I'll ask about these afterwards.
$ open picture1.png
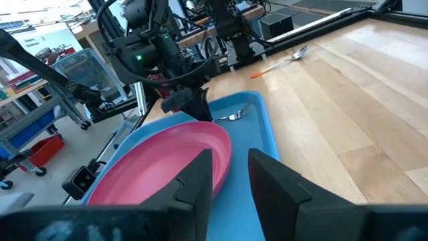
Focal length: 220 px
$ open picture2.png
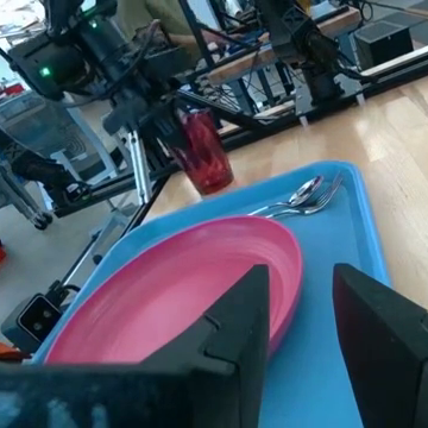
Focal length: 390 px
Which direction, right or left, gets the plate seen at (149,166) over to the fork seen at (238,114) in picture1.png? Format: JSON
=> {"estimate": "right"}
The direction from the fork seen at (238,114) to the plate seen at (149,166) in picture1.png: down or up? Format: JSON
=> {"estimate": "down"}
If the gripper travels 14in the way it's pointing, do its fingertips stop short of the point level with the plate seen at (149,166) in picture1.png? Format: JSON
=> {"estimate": false}
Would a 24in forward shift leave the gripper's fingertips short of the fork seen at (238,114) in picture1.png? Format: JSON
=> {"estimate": false}
